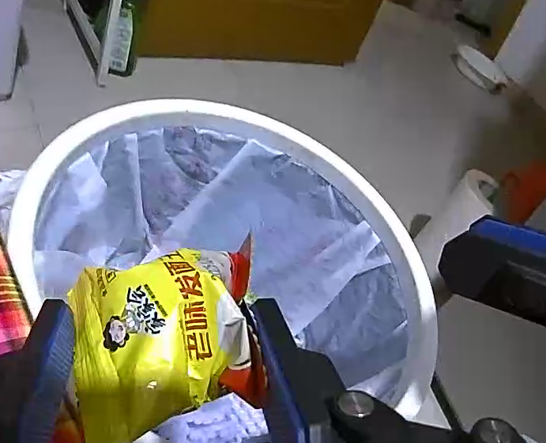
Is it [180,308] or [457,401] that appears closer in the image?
[180,308]

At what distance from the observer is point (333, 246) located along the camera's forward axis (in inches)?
13.53

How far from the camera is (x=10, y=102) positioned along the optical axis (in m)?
0.913

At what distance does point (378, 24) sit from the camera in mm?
2173

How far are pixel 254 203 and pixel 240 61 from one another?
111.6 centimetres

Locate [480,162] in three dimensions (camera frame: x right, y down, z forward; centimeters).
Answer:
(73.6, -18.9, 158.5)

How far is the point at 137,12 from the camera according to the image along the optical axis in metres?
1.003

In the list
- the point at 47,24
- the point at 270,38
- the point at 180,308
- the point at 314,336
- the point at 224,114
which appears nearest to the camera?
the point at 180,308

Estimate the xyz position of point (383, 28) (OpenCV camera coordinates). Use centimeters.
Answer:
(56.5, -90.2, 216.9)

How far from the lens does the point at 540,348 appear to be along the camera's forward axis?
1.053m

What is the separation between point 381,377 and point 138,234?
20.9 centimetres

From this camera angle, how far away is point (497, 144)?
1.765m

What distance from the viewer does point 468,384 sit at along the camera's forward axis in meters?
0.879

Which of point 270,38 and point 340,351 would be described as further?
point 270,38

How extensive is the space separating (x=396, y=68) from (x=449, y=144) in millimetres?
448

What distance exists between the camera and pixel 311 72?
151.7 cm

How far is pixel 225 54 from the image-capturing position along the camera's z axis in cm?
132.8

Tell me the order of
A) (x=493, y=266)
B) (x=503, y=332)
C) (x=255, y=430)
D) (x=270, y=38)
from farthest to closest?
(x=270, y=38) > (x=503, y=332) > (x=255, y=430) > (x=493, y=266)

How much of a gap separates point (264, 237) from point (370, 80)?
1.428 m

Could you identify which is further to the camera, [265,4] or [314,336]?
[265,4]

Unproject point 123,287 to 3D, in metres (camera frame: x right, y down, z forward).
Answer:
(-0.035, 0.016, 0.111)

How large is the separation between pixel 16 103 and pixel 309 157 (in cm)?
84.7

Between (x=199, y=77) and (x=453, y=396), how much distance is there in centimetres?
98.0
